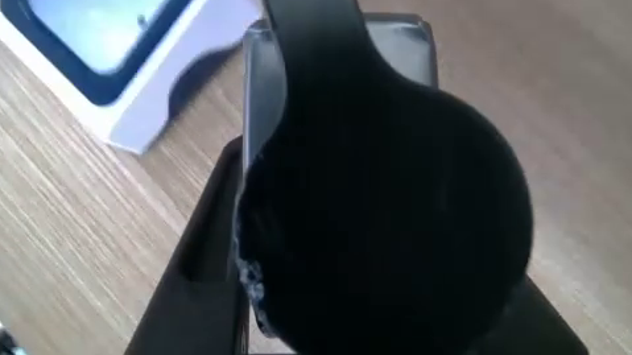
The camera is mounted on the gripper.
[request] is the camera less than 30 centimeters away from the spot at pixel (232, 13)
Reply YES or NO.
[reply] YES
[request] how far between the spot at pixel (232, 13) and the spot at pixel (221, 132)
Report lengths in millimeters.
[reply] ~59 millimeters
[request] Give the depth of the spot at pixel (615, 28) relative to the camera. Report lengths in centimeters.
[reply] ~20 centimeters
